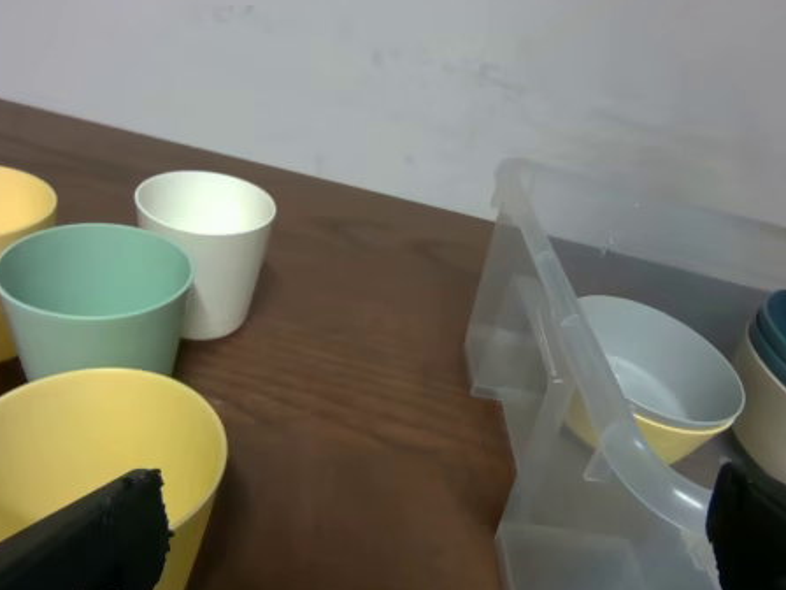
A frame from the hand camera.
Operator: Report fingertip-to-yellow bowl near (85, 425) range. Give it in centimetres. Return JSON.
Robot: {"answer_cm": 16}
